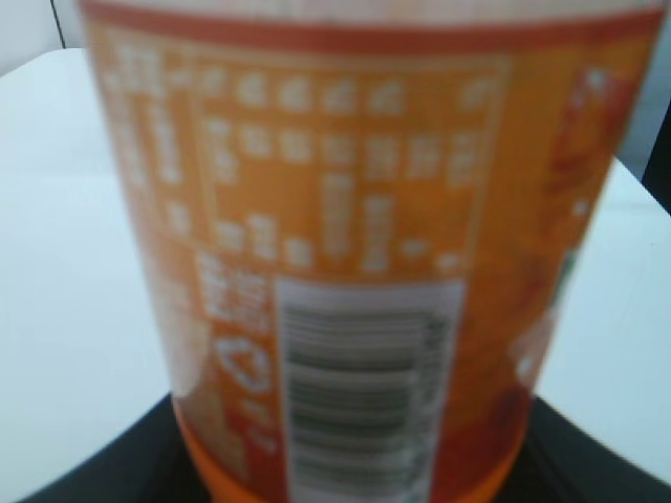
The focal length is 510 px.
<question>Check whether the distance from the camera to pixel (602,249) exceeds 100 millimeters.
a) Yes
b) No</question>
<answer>a</answer>
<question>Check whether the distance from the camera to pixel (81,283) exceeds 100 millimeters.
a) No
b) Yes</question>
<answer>b</answer>
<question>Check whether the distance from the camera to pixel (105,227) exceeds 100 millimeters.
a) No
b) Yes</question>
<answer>b</answer>
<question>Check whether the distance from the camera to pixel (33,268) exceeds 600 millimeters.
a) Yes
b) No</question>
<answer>b</answer>
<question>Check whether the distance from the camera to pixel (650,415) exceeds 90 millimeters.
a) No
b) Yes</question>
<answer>b</answer>
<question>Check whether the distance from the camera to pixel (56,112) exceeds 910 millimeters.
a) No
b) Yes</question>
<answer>a</answer>
